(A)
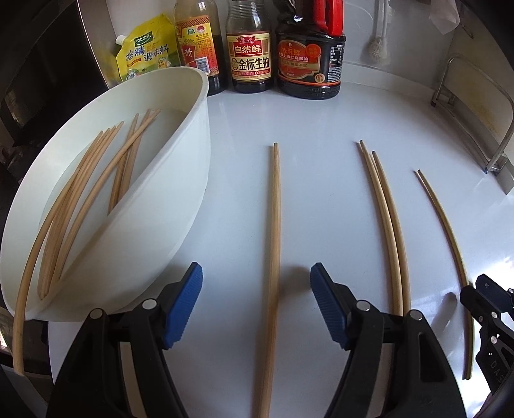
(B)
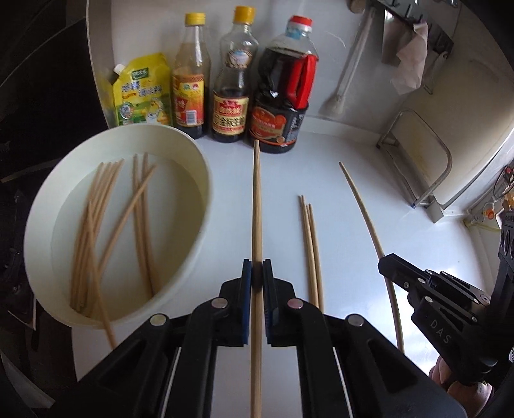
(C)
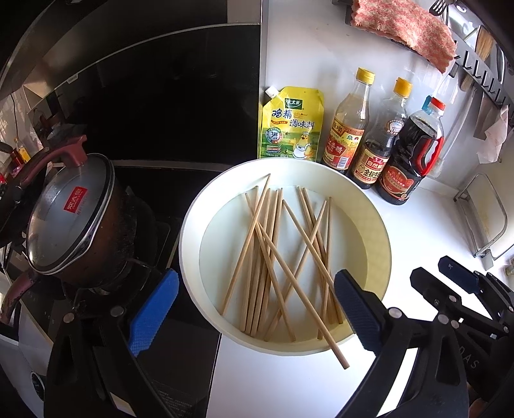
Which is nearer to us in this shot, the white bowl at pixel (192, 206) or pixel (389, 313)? pixel (389, 313)
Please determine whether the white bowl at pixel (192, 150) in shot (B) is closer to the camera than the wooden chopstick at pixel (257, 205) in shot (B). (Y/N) N
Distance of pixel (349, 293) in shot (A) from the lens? 3.2 inches
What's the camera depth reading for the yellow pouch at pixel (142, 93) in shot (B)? 11.2 inches
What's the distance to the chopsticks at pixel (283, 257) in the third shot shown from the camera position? 11.0 inches
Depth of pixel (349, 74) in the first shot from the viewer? 10.6 inches
